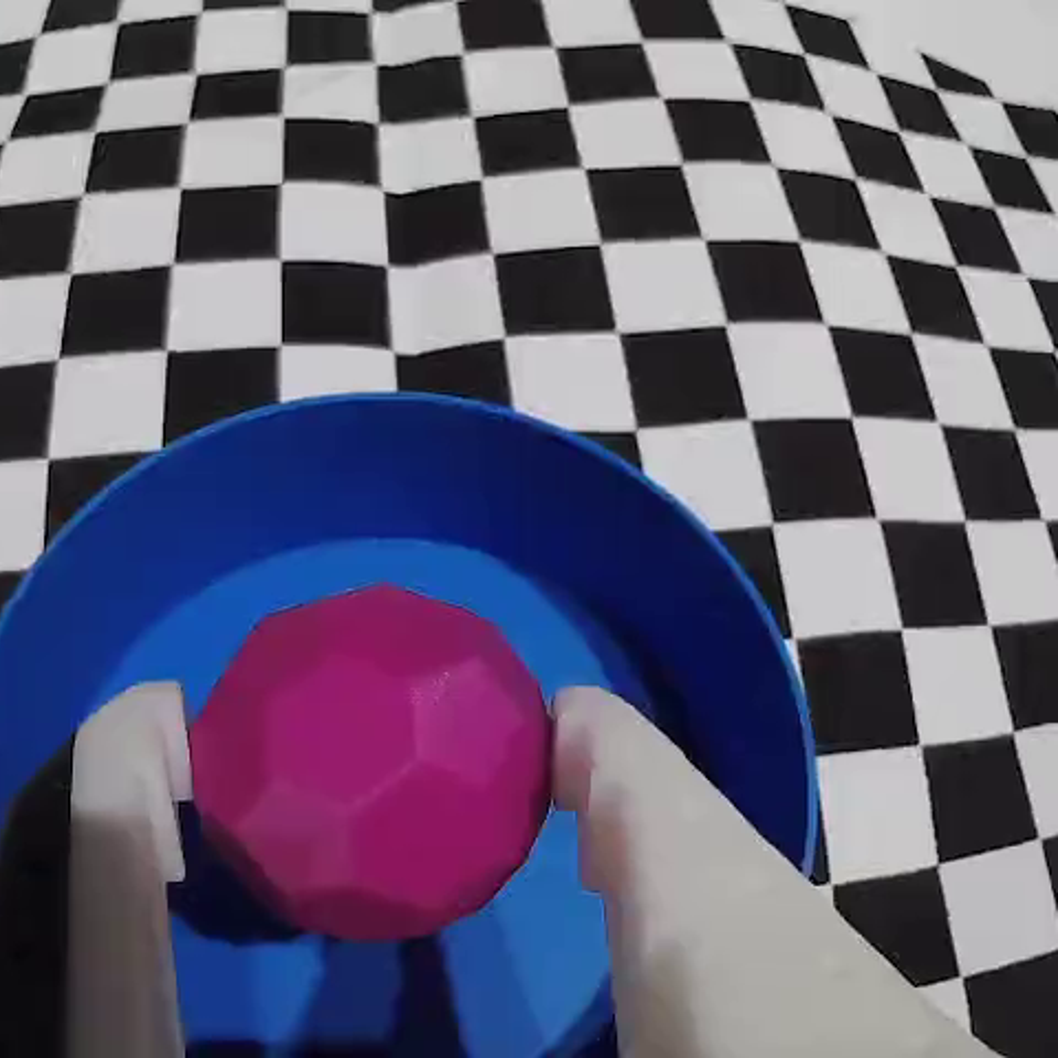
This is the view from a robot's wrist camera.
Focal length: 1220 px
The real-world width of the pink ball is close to 4 cm.
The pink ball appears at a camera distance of 12 cm.
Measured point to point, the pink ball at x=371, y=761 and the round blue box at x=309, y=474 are 6 cm apart.
